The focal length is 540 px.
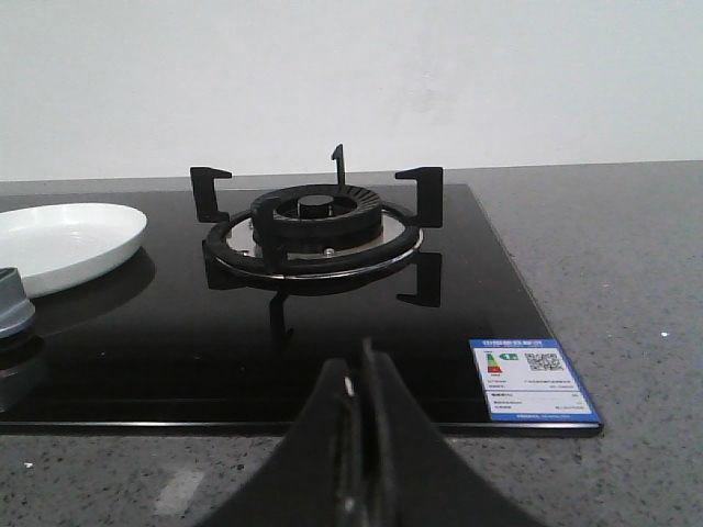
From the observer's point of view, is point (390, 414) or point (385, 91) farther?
point (385, 91)

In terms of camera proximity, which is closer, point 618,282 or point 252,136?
point 618,282

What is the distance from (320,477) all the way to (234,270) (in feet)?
1.118

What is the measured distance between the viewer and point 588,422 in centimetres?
23.5

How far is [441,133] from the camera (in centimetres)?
70.0

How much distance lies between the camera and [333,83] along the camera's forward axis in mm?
680

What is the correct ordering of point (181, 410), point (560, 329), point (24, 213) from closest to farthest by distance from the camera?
point (181, 410) < point (560, 329) < point (24, 213)

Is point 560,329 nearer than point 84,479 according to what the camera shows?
No

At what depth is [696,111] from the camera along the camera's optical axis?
67.7 centimetres

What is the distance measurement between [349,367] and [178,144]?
53.5 cm

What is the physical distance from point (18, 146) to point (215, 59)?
0.296m

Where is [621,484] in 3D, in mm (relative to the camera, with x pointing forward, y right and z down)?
(210, 105, 90)

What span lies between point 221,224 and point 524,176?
37.9 cm

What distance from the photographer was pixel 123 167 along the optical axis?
2.409ft

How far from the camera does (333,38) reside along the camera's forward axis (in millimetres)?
659

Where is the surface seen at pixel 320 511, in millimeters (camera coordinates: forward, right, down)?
(60, -3, 29)

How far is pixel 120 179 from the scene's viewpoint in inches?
28.66

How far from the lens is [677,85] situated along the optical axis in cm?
66.5

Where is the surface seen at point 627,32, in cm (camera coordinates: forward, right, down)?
(64.3, 32.9, -25.7)

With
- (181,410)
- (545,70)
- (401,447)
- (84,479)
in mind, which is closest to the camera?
(401,447)

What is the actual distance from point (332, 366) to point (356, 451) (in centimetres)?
2.0

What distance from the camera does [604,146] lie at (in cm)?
69.9

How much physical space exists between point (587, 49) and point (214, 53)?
1.479 feet
